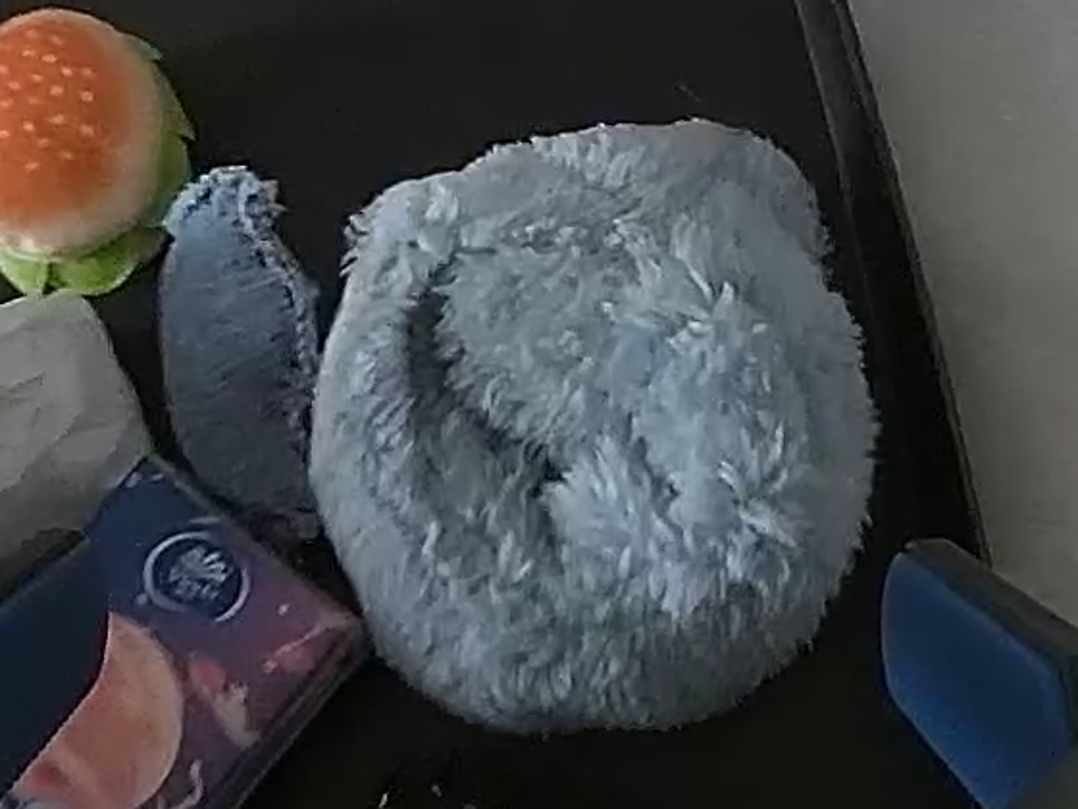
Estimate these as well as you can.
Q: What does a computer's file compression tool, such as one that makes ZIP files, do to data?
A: It encodes the data so that it usually takes up less storage space.
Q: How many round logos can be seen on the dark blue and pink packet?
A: Just one
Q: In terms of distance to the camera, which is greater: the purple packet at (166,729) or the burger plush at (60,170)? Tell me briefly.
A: That's the burger plush.
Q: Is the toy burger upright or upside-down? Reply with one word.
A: Upright
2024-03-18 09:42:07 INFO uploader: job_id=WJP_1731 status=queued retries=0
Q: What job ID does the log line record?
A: The job ID in the log line is WJP_1731.
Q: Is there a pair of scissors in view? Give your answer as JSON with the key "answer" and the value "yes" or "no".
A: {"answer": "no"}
